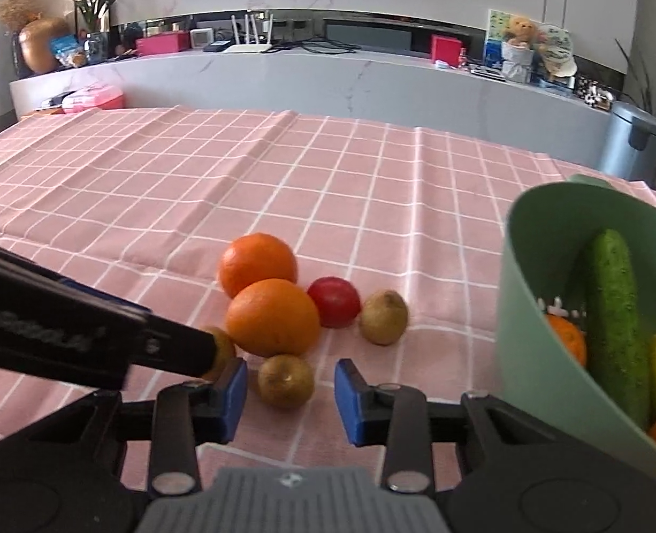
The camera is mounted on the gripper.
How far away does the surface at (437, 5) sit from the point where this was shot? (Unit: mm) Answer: Approximately 1420 mm.
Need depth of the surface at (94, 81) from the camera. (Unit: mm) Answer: I'd say 1672 mm.
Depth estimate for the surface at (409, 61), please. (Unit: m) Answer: Maybe 1.490 m.
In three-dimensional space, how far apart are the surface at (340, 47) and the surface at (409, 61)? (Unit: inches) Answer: Roughly 12.7 in in a straight line.
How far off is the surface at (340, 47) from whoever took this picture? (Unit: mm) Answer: 1592 mm from the camera.
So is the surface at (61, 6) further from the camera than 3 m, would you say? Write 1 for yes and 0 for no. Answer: 0
